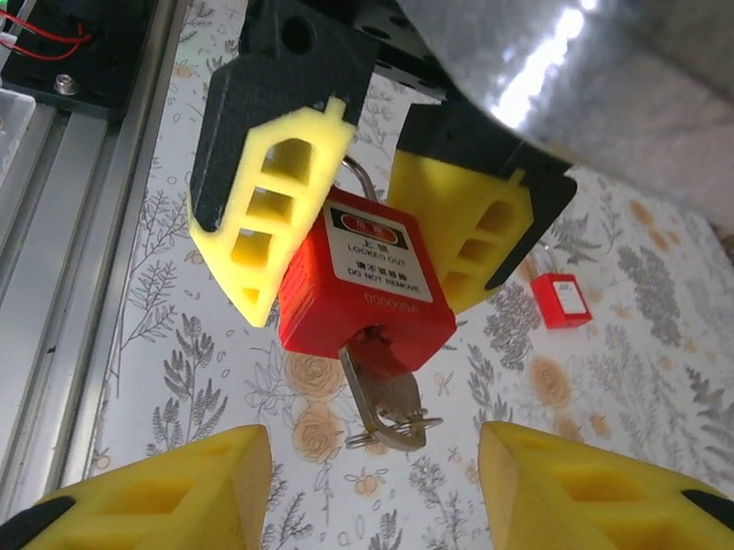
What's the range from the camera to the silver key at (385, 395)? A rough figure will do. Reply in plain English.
Approximately 4 inches.

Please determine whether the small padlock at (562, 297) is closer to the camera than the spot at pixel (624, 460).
No

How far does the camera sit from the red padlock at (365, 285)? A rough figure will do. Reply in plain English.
Looks like 4 inches.

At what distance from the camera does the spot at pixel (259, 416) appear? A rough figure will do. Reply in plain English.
It's roughly 10 inches from the lens.

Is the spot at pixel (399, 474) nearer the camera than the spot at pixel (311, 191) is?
No

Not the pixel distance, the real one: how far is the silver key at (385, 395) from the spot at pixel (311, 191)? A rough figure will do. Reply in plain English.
approx 2 inches

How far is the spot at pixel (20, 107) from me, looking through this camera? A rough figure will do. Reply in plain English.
It's 11 inches away.

